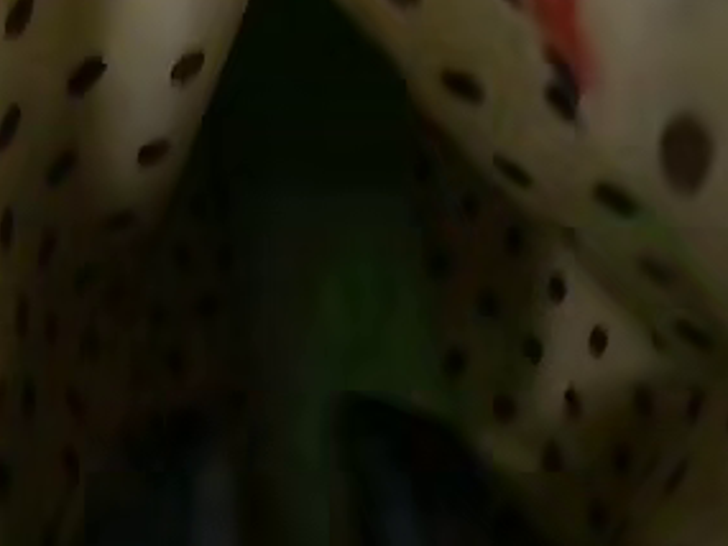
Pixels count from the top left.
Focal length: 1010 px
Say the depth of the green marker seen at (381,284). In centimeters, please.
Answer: 11.0cm
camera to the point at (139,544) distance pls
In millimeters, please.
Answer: 65mm
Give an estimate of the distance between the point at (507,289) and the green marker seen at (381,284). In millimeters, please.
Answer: 13mm
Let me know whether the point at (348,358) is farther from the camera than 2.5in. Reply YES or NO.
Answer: YES
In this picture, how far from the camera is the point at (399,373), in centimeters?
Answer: 11.0cm
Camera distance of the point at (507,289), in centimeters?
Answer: 10.6cm
